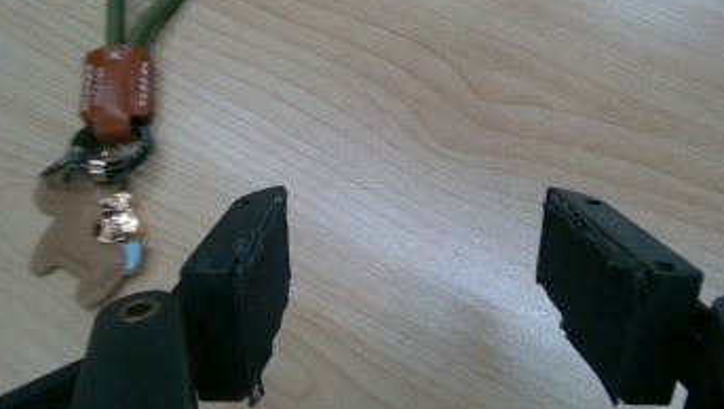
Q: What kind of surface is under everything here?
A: A light wood-grain tabletop
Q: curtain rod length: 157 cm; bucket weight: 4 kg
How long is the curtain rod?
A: 157 cm
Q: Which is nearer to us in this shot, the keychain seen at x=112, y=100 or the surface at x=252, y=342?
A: surface at x=252, y=342
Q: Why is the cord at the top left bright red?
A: The cord isn't red; it's green.
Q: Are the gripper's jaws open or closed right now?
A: The jaws are open, with a wide gap between them.
